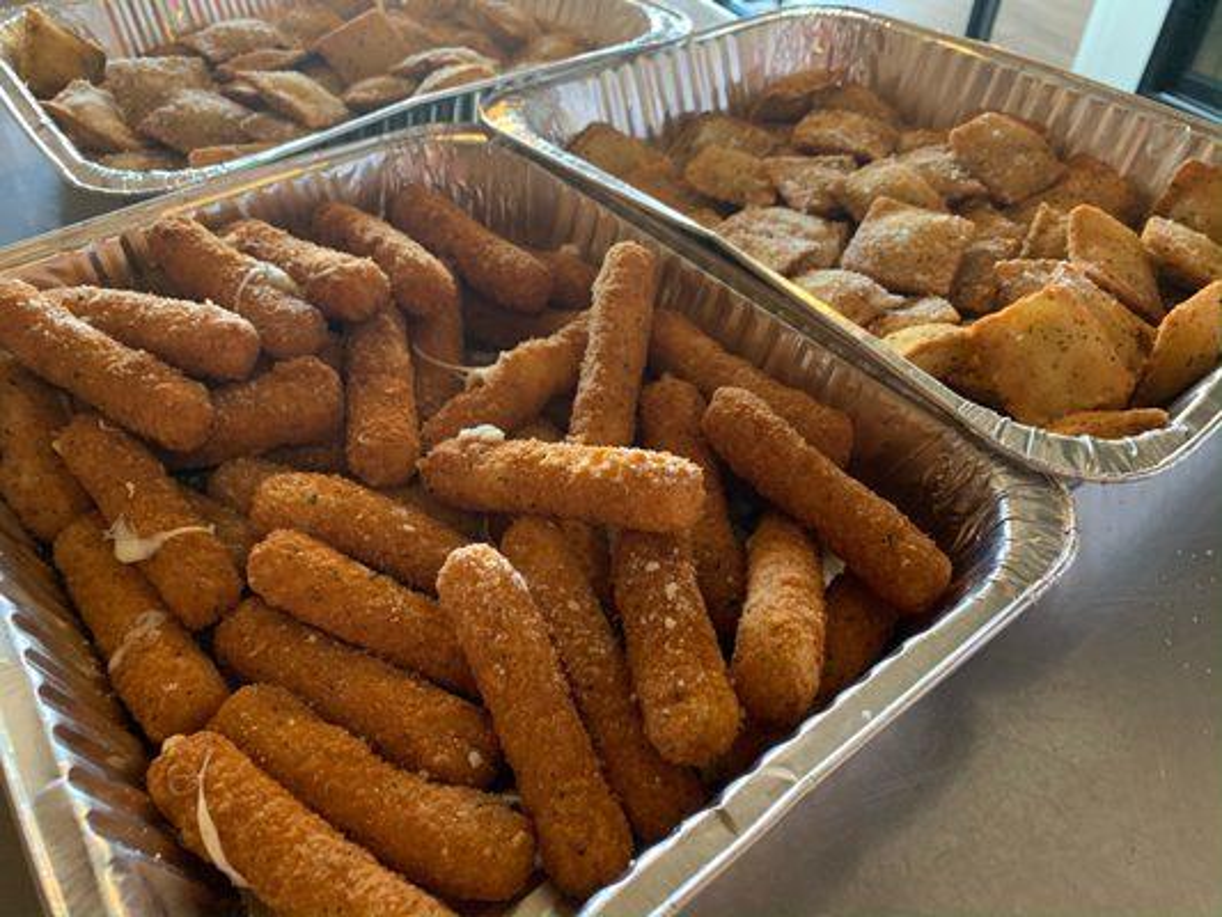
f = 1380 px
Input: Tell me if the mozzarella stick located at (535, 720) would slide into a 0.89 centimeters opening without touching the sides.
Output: no
